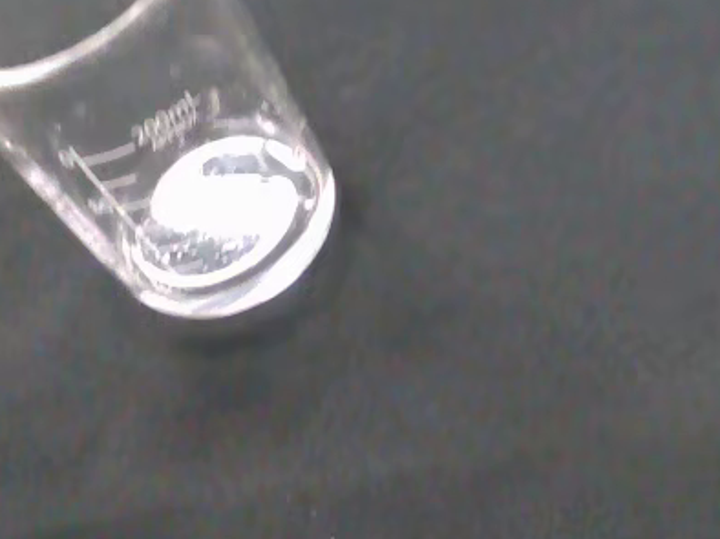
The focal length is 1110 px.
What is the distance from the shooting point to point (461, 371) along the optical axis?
0.851 feet

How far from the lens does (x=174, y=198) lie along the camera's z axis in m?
0.249

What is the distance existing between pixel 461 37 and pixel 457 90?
20 mm

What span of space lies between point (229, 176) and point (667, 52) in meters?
0.124

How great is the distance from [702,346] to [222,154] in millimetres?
115

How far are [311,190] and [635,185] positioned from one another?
80 mm

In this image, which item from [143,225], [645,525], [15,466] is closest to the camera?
[645,525]

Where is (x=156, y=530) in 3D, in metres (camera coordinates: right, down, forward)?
(-0.046, 0.060, 0.260)

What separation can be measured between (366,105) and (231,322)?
7.5 centimetres

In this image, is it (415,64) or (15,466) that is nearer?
(15,466)

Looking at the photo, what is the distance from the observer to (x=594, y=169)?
28.0 cm

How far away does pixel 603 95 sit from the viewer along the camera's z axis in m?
0.292

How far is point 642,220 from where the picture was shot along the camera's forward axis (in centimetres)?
26.8

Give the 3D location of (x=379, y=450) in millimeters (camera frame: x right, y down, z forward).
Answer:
(4, 41, 255)

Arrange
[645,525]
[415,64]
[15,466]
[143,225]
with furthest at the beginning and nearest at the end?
[415,64], [15,466], [143,225], [645,525]

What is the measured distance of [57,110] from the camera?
0.727 ft

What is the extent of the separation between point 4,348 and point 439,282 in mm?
119

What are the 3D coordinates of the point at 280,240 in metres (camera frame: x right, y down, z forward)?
(-0.020, -0.007, 0.275)

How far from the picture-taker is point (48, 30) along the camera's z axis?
260 mm

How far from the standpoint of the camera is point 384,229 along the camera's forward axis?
28.8cm

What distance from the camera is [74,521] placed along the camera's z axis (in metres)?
0.268

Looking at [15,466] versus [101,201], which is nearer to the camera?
[101,201]

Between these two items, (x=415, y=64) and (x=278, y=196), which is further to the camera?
(x=415, y=64)
